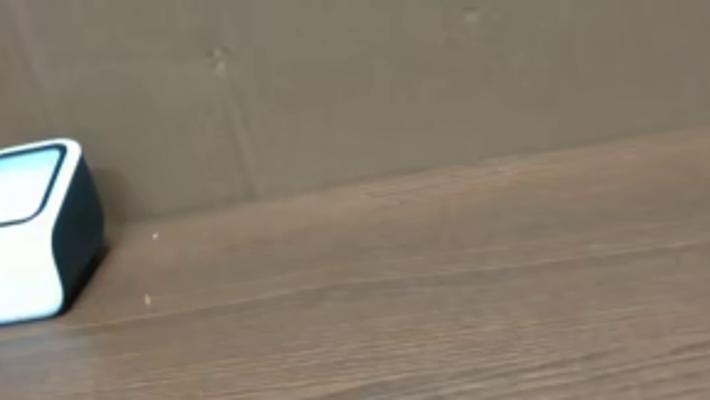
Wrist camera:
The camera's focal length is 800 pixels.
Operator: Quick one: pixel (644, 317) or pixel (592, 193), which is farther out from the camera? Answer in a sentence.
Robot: Pixel (592, 193) is the farther one.
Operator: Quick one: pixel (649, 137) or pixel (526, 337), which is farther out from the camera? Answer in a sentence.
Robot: Pixel (649, 137) is the farther one.
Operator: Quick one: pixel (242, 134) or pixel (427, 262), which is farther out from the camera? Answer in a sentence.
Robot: Pixel (242, 134) is the farther one.
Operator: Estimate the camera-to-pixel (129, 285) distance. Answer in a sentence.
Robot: It's about 574 mm away.
